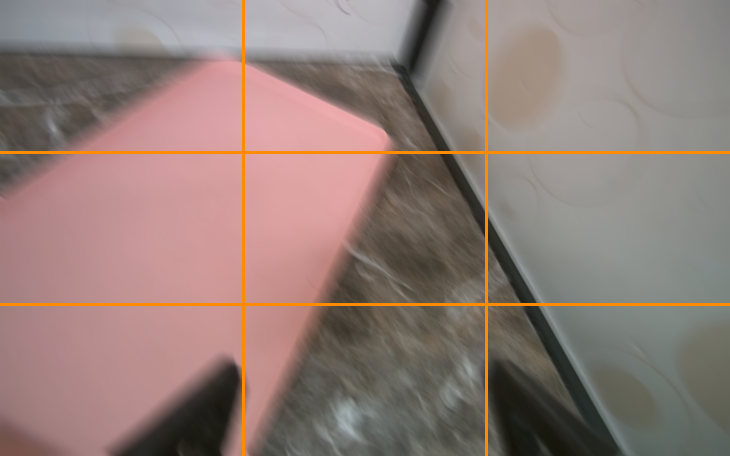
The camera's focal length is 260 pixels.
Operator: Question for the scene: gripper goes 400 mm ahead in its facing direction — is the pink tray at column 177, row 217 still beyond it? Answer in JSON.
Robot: {"value": false}
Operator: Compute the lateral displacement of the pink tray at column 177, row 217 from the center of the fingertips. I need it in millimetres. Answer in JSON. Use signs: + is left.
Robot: {"left_mm": 172}
